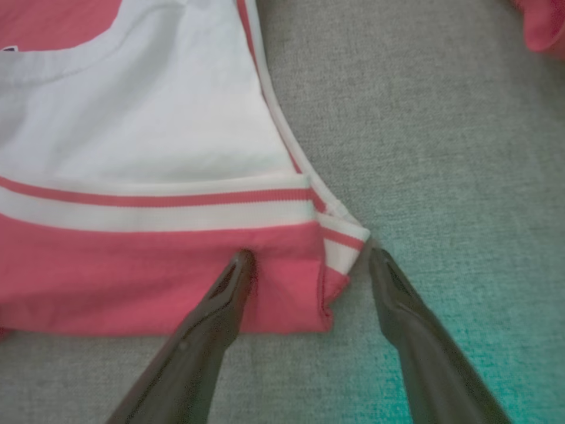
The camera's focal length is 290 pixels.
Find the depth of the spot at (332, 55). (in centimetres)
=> About 13 centimetres.
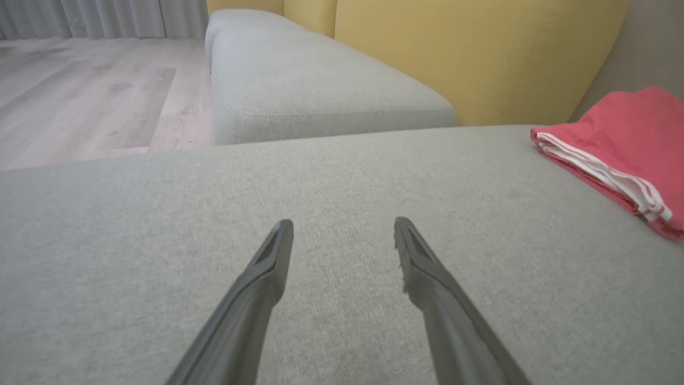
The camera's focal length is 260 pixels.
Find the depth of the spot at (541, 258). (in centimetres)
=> About 18 centimetres.
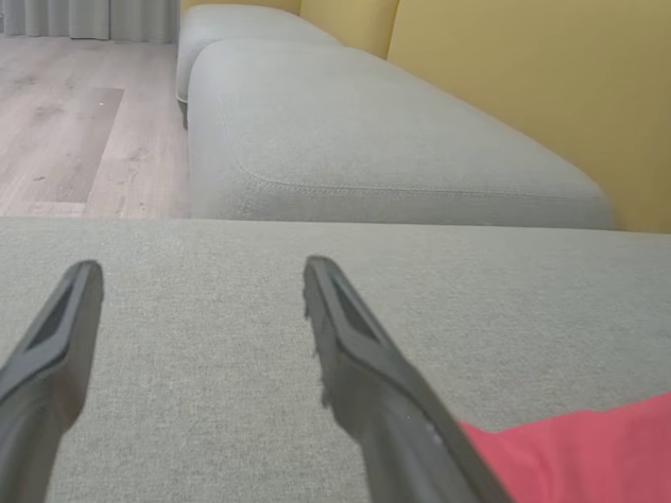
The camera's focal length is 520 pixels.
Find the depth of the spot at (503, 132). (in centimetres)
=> About 97 centimetres.
